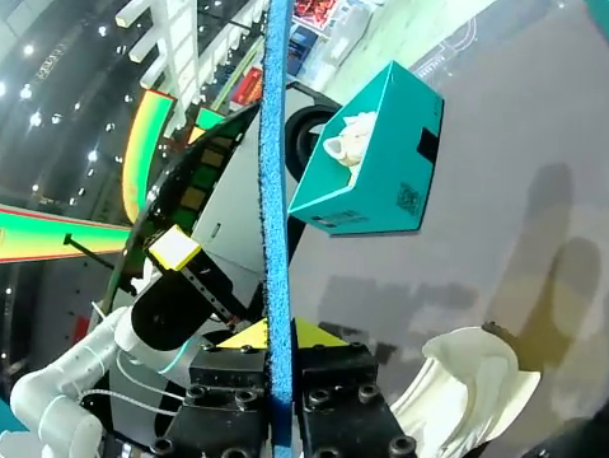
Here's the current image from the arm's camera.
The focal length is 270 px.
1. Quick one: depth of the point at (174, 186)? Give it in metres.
2.495 m
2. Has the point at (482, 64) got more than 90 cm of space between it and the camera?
nope
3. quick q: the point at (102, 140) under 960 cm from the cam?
yep
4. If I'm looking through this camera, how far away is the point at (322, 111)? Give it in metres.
2.843 m
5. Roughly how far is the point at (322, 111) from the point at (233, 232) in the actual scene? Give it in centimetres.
165.8 cm
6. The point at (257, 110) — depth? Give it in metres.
2.660 m
